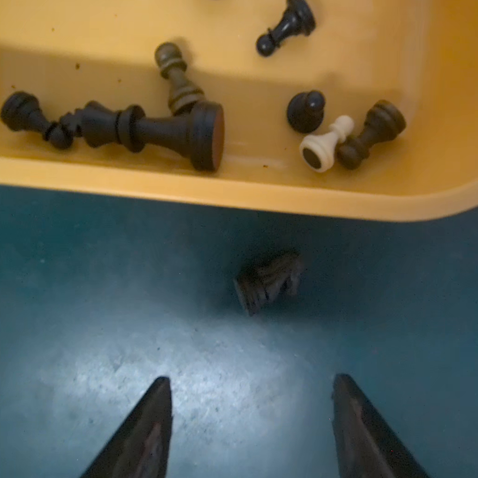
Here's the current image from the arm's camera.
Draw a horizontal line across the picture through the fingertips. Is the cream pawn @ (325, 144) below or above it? above
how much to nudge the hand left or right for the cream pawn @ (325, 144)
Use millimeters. right by 33
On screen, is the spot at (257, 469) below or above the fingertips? below
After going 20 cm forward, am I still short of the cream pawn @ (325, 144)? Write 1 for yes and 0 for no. 0
